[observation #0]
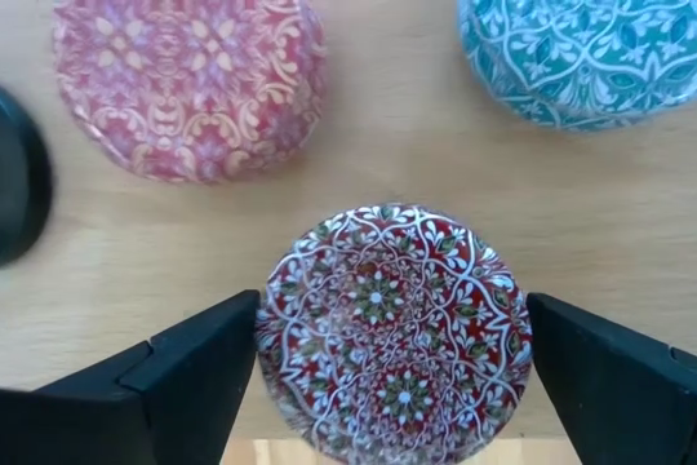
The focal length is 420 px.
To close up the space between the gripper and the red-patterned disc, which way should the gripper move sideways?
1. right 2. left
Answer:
2
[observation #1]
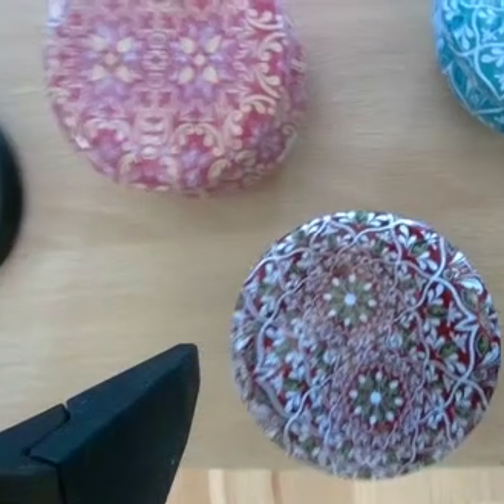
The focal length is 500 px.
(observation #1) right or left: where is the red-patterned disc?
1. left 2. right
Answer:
2
